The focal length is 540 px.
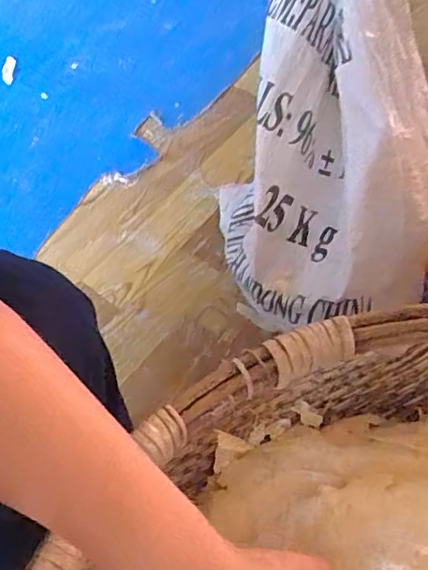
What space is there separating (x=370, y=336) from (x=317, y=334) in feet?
0.141

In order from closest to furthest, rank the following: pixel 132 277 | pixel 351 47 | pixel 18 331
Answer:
pixel 18 331 < pixel 351 47 < pixel 132 277

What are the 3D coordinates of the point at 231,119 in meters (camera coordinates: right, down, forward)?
(0.029, -0.333, 1.107)

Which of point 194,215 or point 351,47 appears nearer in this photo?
point 351,47

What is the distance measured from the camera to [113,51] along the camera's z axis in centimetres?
141.3

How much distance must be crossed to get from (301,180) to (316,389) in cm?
41.5

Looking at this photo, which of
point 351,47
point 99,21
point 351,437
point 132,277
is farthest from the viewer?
point 99,21

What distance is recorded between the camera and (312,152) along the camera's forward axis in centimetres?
76.8

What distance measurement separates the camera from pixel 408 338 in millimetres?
419

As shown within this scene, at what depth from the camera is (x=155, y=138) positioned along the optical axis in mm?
1066

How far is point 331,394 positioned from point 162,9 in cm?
127.1

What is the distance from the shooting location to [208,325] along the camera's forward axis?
2.916 feet

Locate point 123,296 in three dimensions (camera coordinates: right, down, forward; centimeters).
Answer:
(-15.6, 1.9, 88.7)

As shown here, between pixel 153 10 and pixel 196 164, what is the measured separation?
0.611m

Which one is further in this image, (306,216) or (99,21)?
(99,21)

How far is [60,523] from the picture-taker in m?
0.261

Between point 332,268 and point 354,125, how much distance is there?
0.188 m

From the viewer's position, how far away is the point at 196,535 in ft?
0.905

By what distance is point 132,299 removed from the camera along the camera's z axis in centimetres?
89.1

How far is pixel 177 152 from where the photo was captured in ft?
3.475

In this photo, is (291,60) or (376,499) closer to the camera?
(376,499)

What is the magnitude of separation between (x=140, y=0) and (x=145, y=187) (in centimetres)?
68.6

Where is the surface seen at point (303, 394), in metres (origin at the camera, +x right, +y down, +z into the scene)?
(0.070, 0.090, 0.446)
